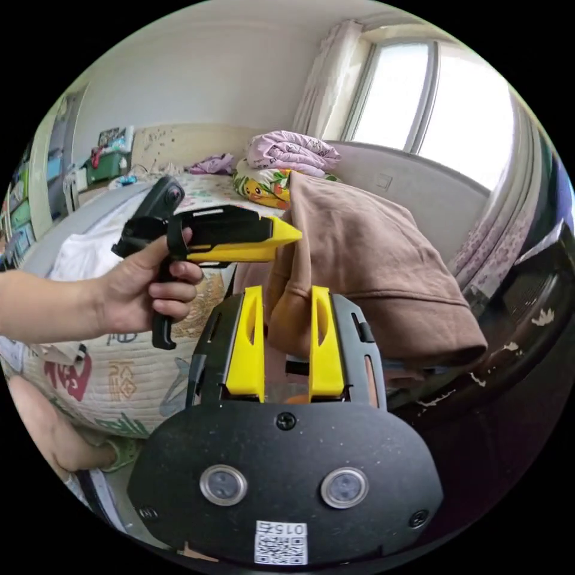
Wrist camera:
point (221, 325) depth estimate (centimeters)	9
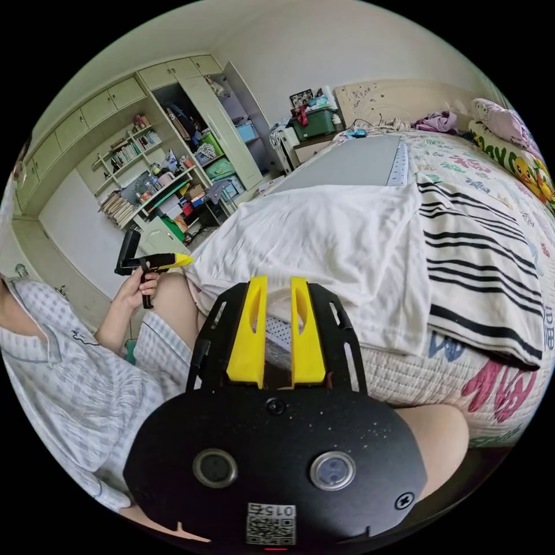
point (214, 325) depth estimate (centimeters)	8
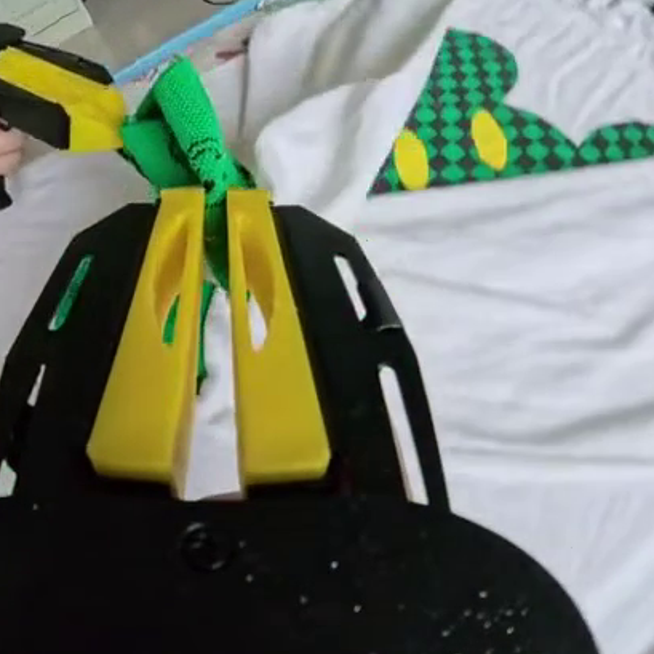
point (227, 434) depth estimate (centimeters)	22
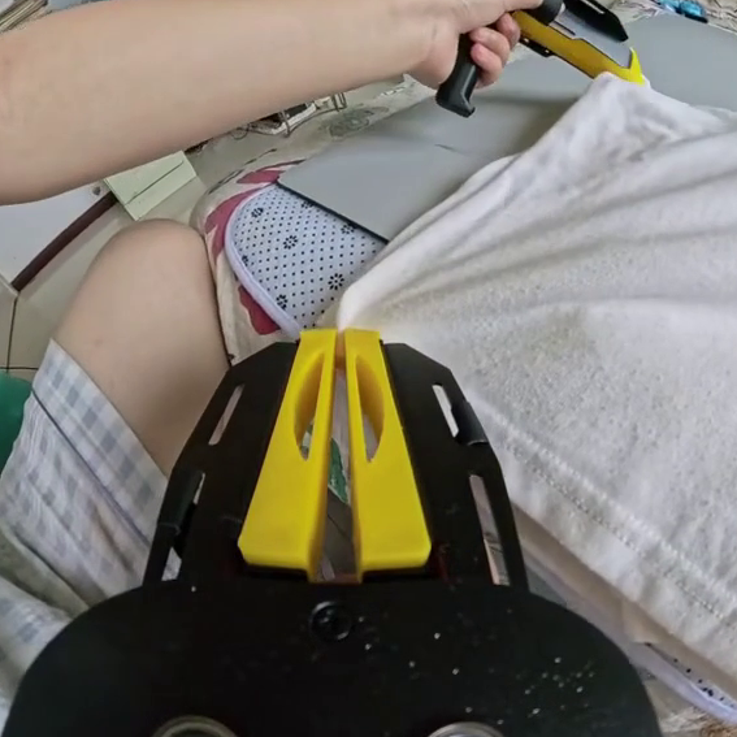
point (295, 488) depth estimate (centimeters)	7
